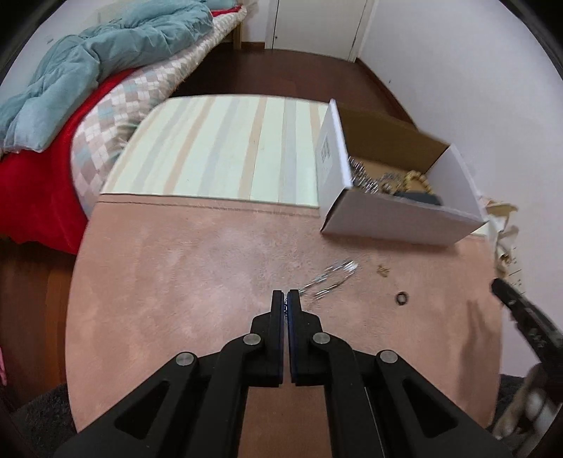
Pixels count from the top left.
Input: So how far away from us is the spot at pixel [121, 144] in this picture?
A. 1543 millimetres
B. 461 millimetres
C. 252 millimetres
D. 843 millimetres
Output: C
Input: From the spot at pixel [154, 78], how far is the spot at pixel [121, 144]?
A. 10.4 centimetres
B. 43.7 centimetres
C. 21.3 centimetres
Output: C
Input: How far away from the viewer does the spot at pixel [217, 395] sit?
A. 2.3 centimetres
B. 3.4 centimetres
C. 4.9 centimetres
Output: C
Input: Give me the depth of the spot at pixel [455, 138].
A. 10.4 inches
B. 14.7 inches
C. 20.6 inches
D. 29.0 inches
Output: D
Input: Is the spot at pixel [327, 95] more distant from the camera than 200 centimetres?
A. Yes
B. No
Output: B
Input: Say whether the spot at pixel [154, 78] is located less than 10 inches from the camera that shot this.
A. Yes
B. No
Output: B
